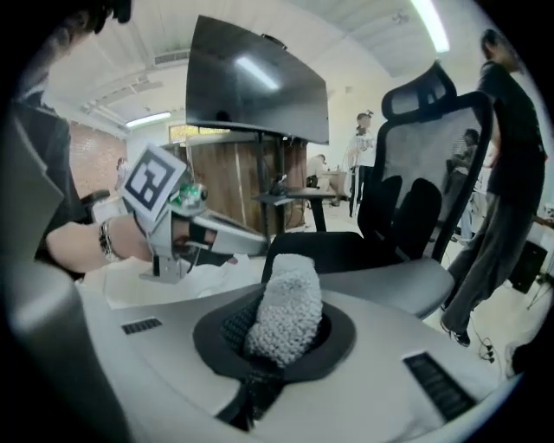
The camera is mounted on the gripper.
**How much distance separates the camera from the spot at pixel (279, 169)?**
approximately 942 millimetres

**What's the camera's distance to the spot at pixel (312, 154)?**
approximately 1970 millimetres

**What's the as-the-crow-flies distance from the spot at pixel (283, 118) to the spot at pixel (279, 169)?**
approximately 358 millimetres

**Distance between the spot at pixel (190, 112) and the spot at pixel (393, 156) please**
approximately 805 millimetres

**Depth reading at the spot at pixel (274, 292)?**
approximately 78 millimetres

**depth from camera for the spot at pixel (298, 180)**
approximately 1067 millimetres

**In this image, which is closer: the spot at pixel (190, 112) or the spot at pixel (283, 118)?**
the spot at pixel (190, 112)

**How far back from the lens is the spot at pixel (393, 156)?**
approximately 353 millimetres

